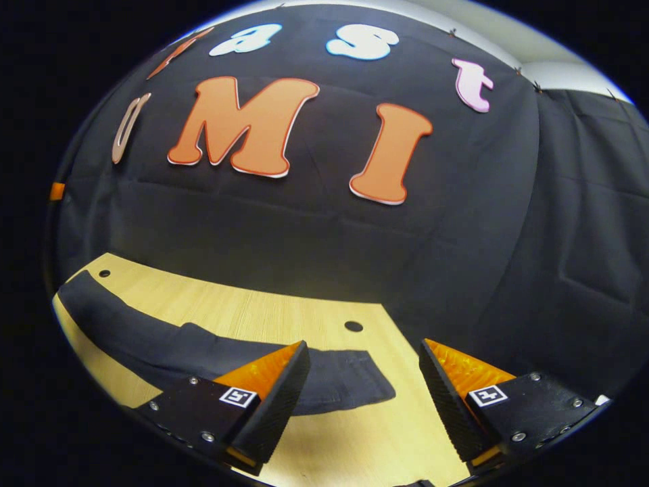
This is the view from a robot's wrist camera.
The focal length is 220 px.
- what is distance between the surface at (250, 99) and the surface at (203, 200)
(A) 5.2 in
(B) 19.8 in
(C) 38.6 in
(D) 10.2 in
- (D)
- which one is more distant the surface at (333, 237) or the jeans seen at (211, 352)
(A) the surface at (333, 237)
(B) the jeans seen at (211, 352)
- (A)
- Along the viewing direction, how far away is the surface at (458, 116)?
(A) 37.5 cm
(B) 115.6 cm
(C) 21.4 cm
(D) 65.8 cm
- (A)
